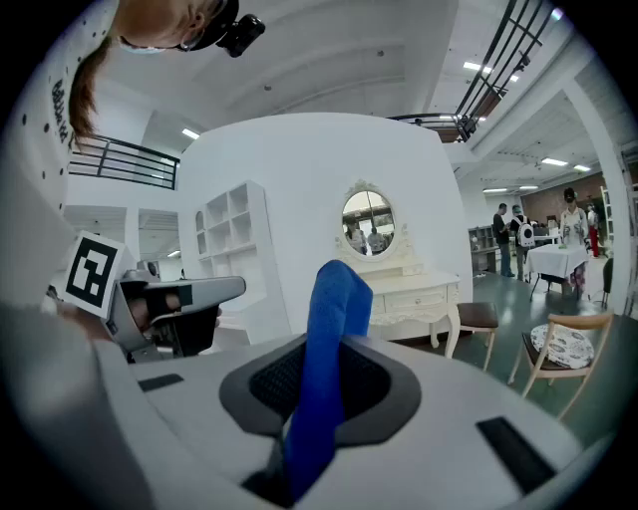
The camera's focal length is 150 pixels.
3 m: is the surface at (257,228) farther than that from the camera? No.
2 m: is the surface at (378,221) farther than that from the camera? No.
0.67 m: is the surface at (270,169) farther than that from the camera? Yes.
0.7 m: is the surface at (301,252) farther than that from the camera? Yes.
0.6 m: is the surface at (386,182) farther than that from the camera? Yes.
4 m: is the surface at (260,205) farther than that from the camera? No.
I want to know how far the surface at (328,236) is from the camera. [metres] 1.38
